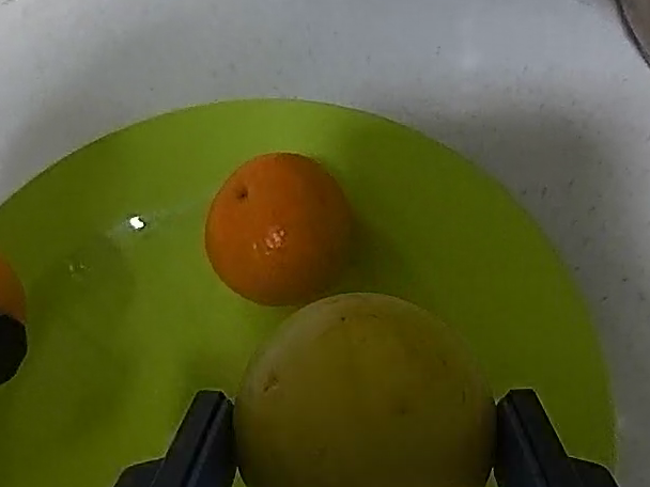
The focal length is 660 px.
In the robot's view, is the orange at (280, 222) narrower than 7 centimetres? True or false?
True
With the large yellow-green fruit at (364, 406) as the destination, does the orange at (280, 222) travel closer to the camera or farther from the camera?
closer
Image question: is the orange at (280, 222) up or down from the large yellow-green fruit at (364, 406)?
up
